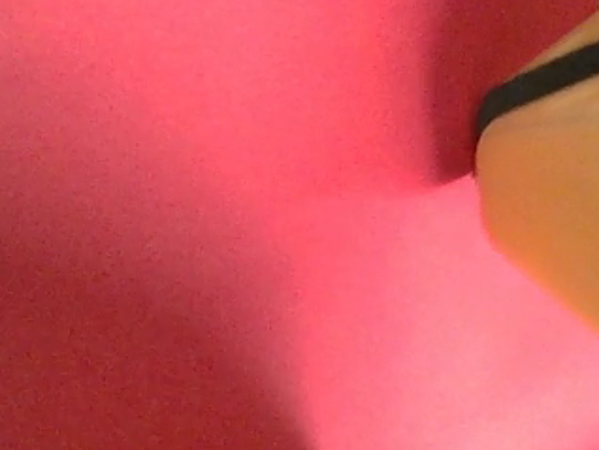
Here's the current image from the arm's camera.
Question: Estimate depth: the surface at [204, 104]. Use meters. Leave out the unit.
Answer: 0.078

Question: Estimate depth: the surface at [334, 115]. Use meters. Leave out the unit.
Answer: 0.087

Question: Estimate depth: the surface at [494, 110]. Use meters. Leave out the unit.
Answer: 0.096

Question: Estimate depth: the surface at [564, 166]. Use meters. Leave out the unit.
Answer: 0.075

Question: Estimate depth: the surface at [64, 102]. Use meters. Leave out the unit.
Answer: 0.070

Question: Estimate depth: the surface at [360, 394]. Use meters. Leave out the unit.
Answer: 0.094

